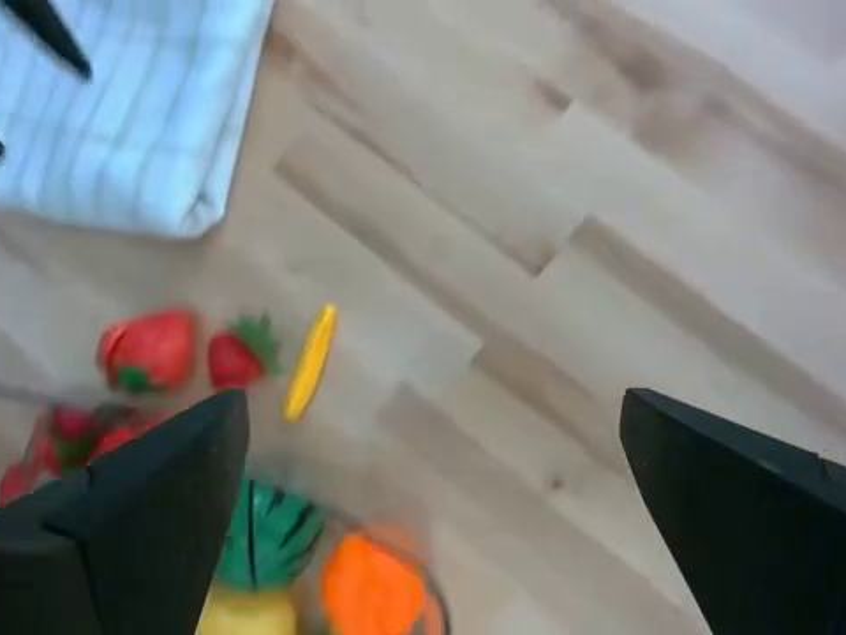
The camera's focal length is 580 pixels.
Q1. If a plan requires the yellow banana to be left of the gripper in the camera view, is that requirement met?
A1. yes

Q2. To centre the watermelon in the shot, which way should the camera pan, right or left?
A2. left

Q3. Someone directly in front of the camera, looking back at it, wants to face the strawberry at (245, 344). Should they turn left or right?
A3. right

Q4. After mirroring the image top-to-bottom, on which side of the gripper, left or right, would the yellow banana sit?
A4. left

